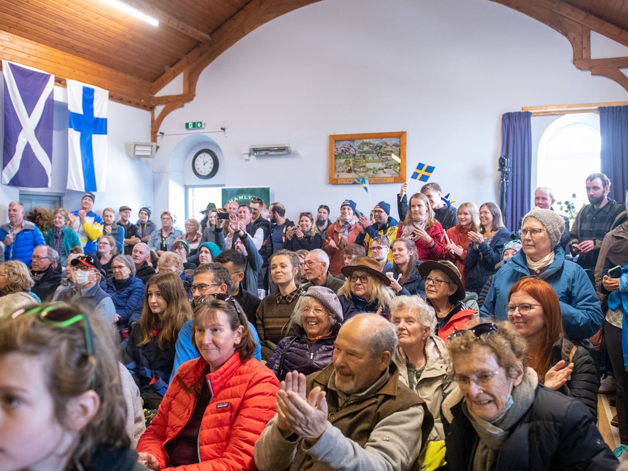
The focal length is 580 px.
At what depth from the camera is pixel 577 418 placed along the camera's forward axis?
1.51m

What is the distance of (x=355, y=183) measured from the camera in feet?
31.5

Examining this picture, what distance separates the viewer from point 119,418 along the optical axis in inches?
38.8

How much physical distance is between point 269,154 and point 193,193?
2.01m

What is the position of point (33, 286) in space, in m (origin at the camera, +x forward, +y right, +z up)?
(4.78, -2.32, -0.42)

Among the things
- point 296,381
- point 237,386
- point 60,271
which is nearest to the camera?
point 296,381

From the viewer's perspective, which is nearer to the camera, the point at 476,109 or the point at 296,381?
the point at 296,381

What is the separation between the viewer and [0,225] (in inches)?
309

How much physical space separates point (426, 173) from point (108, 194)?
527 centimetres

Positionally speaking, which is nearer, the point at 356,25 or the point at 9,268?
the point at 9,268

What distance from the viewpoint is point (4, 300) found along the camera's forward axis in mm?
2641

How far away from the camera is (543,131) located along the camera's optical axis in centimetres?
869

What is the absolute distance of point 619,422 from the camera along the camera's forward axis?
10.8 feet

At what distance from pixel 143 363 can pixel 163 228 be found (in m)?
5.25

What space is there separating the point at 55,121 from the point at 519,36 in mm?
7077

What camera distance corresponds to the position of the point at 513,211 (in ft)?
28.7

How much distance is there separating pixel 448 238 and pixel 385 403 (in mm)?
3083

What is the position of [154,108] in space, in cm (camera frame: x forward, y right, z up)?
(1087, -298, 237)

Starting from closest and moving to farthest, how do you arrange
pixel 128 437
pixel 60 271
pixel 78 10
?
pixel 128 437, pixel 60 271, pixel 78 10

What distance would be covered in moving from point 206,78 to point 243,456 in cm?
957

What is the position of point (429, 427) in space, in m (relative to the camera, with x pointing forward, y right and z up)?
(1.83, 0.36, -0.60)

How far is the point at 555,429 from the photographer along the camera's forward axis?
1.50 metres

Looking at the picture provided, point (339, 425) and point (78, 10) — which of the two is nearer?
point (339, 425)
